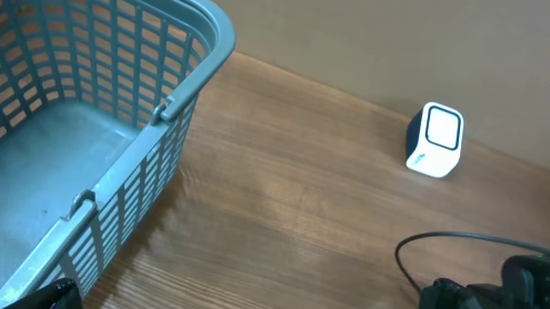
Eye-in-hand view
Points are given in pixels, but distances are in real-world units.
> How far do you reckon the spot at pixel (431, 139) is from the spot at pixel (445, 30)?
20.0 cm
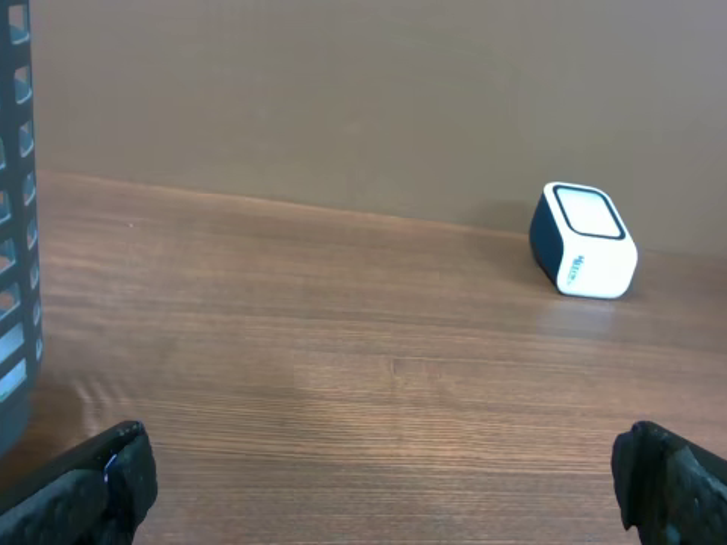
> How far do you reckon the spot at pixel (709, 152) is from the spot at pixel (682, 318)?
24.8 cm
